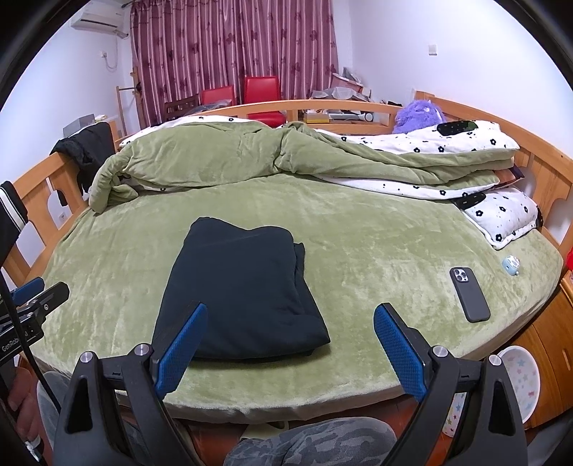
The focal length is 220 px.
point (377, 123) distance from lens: 151.2 centimetres
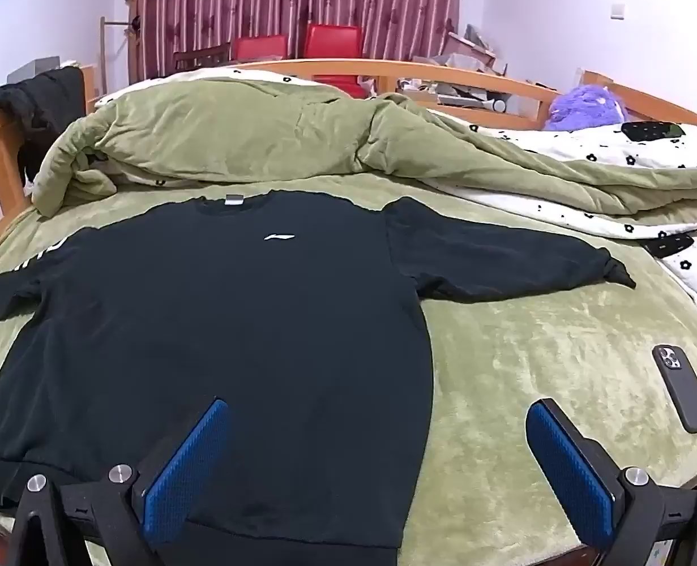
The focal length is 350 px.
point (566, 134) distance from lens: 77.8 centimetres
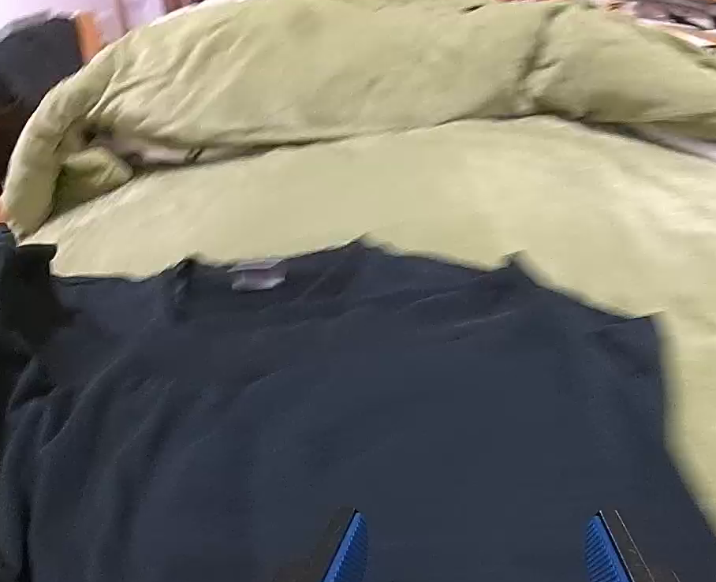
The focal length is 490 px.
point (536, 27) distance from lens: 57.5 centimetres
